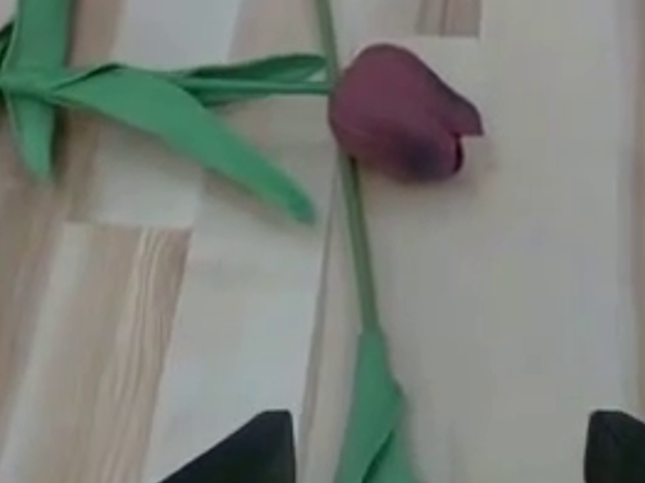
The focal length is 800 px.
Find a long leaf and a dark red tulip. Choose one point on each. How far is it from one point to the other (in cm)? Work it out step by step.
Long leaf: at (131, 94), depth: about 26.0 cm
Dark red tulip: at (400, 117), depth: about 23.6 cm
Gap across the image: about 8.8 cm
Depth gap = 26.0 - 23.6 = 2.4 cm
Straight-line distance = sqrt(gap across the image^2 + depth gap^2) = sqrt(8.8^2 + 2.4^2) = 9.1 cm
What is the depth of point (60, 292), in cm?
25.4
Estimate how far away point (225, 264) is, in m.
0.25
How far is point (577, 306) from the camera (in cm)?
23.8
